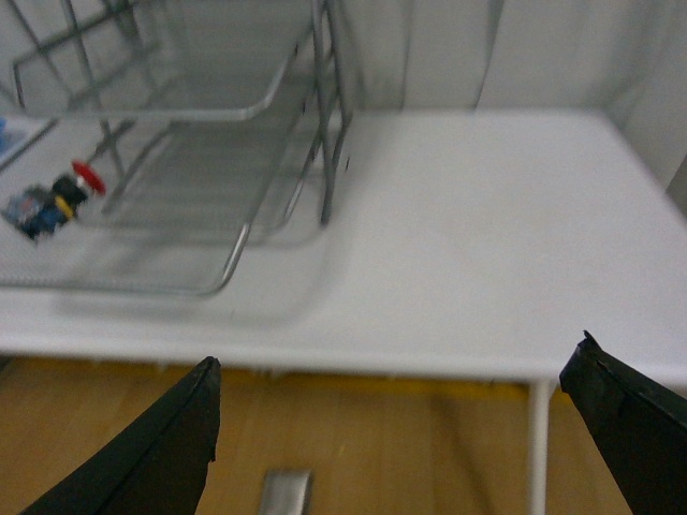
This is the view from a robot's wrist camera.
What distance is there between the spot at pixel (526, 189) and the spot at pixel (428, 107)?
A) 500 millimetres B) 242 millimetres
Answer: B
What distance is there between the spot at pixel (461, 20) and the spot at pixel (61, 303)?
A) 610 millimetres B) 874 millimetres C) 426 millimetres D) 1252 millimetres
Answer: A
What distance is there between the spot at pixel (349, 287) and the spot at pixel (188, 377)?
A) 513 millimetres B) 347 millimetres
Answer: B
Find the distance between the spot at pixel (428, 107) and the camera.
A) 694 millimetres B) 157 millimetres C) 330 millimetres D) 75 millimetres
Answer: A
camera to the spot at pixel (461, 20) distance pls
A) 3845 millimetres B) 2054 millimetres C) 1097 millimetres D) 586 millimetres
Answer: D
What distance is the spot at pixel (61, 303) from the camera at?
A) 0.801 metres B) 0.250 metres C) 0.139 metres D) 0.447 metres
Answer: D
